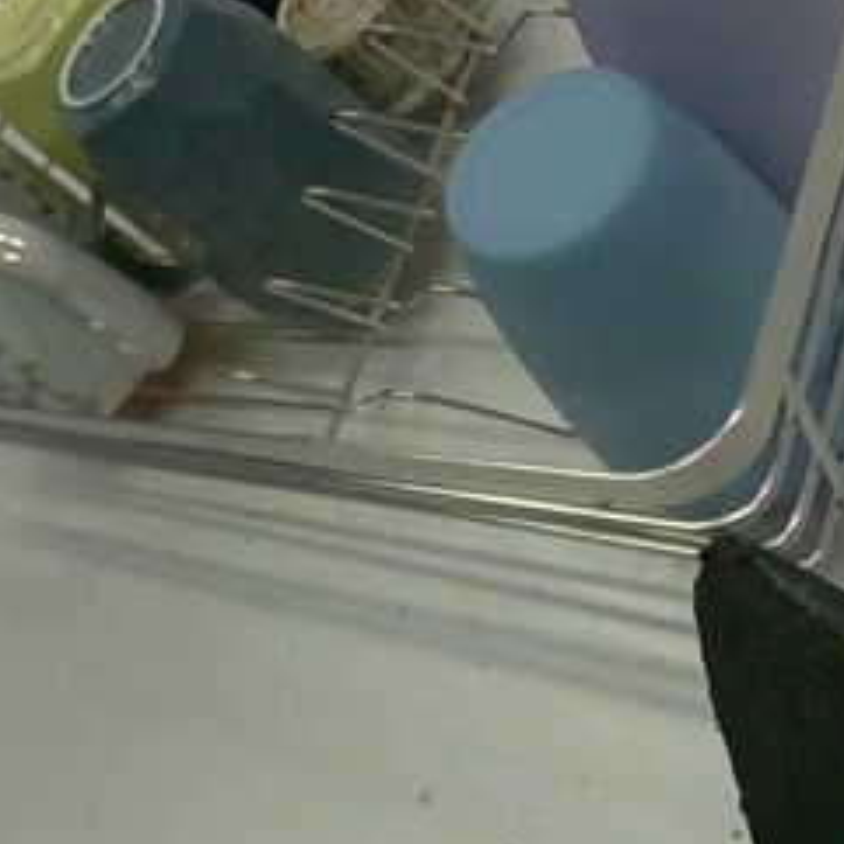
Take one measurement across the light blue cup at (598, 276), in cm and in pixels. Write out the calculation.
Physical size ~ 6.2 cm
Opposite edges: (514, 348), (736, 160)
Apparent size = sqrt((736 - 514)**2 + (348 - 160)**2) = 291 px
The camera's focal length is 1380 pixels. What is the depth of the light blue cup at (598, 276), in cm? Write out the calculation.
Depth = focal length * physical size / apparent size = 1380 * 6.2 / 291 = 29.4 cm
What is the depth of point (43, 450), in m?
0.595
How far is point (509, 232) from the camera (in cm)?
28.8
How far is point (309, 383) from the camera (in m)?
0.508
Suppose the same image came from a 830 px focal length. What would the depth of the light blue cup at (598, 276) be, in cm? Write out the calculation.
Depth = focal length * physical size / apparent size = 830 * 6.2 / 291 = 17.7 cm
